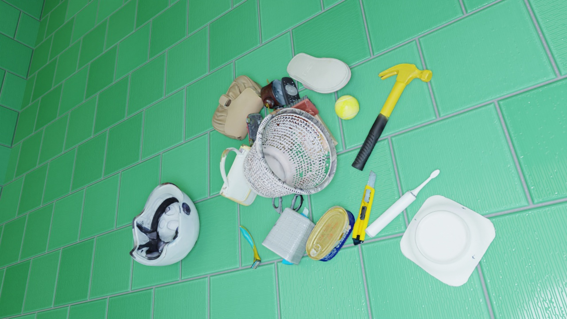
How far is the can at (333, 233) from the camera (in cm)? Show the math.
Opposite edges: (346, 209), (313, 259)
Physical size parallel to the image plane ≈ 14.8 cm
Size in pixels = √((346 − 313)² + (259 − 209)²) = 60 px
Focal length ≈ 410 px
Depth = focal length × physical size ÷ size in pixels = 410 × 14.8 ÷ 60 = 101.1 cm
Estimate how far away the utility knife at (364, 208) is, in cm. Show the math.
Opposite edges: (373, 171), (356, 244)
Physical size parallel to the image plane ≈ 18.6 cm
Size in pixels = √((373 − 356)² + (244 − 171)²) = 75 px
Depth = focal length × physical size ÷ size in pixels = 410 × 18.6 ÷ 75 = 101.7 cm
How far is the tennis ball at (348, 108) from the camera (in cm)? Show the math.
Opposite edges: (334, 107), (359, 107)
Physical size parallel to the image plane ≈ 6.8 cm
Size in pixels = 359 − 334 = 25 px
Depth = focal length × physical size ÷ size in pixels = 410 × 6.8 ÷ 25 = 111.5 cm
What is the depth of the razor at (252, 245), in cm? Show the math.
Opposite edges: (242, 226), (255, 268)
Physical size parallel to the image plane ≈ 12.8 cm
Size in pixels = √((255 − 242)² + (268 − 226)²) = 44 px
Depth = focal length × physical size ÷ size in pixels = 410 × 12.8 ÷ 44 = 119.3 cm
